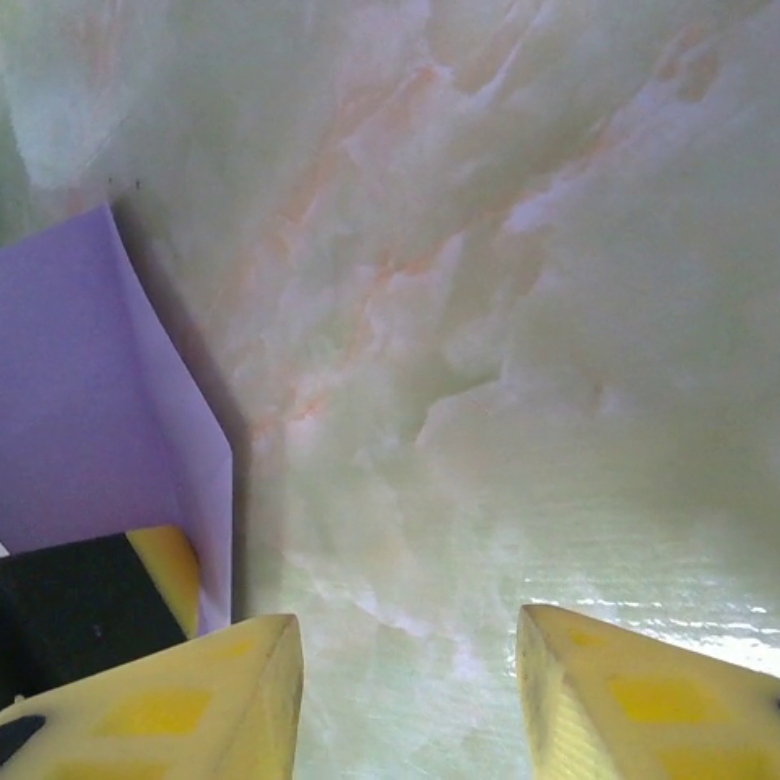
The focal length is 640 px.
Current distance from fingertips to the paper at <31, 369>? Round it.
0.17 metres
